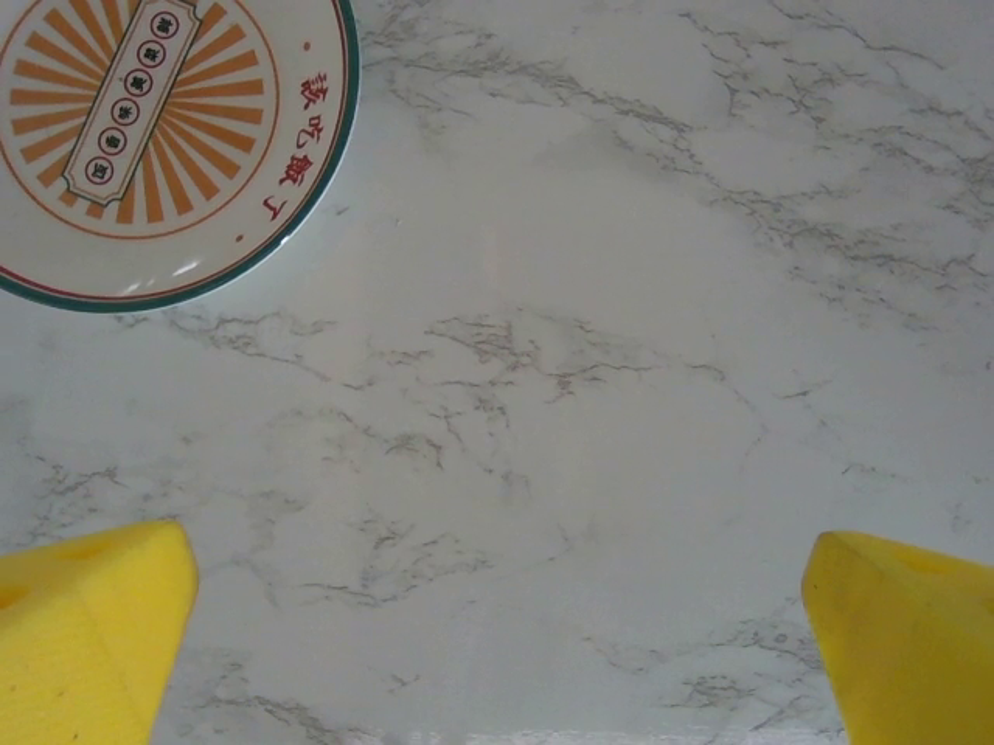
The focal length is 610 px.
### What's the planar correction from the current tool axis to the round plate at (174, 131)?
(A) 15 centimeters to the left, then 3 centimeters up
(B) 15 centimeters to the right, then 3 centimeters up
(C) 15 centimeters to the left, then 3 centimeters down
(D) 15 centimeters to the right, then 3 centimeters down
A

